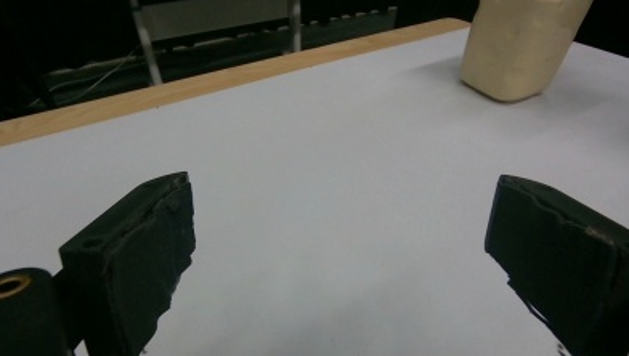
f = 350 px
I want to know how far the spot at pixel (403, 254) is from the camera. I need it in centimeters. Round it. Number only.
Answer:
24
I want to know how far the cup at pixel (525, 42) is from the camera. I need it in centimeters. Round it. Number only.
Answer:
35
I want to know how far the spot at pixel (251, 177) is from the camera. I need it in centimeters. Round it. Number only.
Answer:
29
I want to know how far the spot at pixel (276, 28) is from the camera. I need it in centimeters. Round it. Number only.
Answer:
229
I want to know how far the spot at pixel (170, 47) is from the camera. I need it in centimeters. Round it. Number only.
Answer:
201
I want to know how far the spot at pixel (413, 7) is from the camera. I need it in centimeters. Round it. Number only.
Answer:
148
